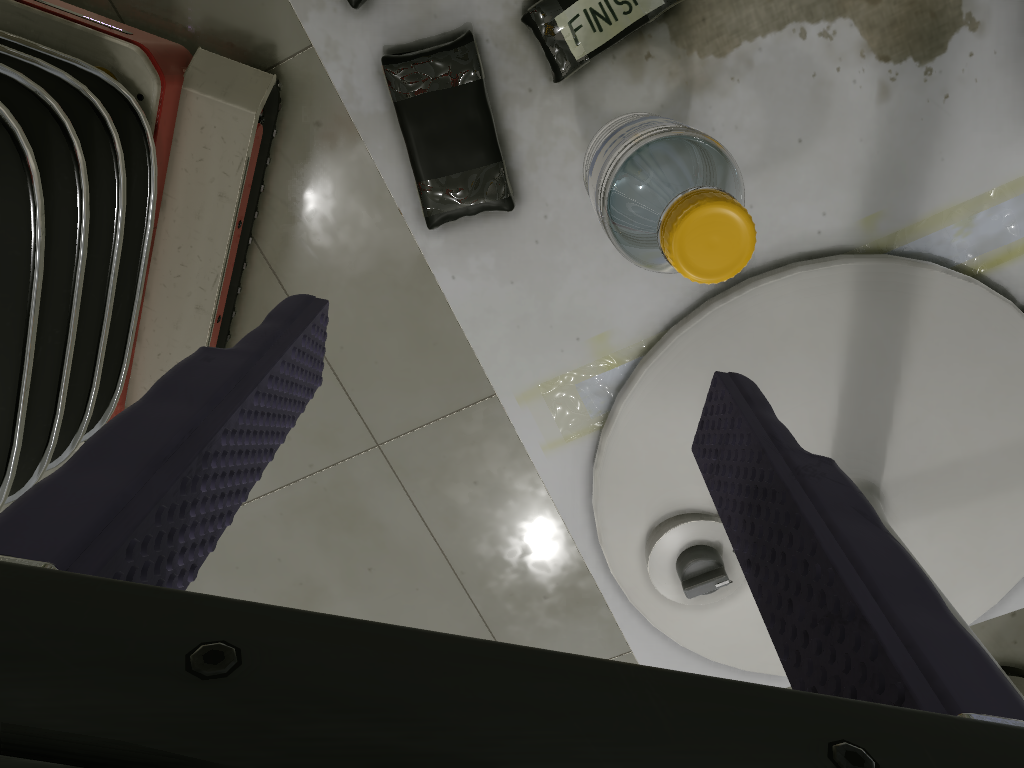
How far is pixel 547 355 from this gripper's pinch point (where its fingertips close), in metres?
0.31

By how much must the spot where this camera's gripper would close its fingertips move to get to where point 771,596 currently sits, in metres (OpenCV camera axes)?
(0.047, 0.042, -0.062)

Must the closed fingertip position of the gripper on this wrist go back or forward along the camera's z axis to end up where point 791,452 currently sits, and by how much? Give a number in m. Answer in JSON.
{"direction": "back", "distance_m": 0.046}

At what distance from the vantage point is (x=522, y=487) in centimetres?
141.5

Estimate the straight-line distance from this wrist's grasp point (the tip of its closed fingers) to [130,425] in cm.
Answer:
10.5

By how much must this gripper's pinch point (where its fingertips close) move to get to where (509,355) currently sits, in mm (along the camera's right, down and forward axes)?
(-3, -17, 312)

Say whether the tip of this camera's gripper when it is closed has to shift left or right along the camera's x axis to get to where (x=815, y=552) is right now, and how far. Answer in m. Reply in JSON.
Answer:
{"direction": "right", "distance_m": 0.050}

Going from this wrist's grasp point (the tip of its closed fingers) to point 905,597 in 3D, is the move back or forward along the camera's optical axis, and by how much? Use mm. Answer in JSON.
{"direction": "back", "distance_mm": 89}

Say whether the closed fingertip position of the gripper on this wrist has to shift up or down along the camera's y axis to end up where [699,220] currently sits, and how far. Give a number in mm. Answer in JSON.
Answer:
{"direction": "up", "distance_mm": 54}

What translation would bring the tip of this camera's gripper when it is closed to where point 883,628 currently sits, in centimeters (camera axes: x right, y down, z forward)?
(5.2, 3.7, -9.6)

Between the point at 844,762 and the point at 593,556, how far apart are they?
517 millimetres

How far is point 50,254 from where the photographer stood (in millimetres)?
809

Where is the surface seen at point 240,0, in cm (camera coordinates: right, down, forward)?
(-38.8, -54.9, 112.2)

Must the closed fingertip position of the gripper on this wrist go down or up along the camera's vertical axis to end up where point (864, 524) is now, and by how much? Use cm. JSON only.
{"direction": "down", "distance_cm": 2.7}

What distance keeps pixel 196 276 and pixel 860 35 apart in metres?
0.94

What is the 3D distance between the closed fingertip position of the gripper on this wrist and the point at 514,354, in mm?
312

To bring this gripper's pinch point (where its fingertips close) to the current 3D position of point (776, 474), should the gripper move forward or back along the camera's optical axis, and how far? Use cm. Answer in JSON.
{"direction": "back", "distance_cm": 5.4}

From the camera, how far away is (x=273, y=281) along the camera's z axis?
1278mm

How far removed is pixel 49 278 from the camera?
0.82 m

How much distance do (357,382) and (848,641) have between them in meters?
1.27
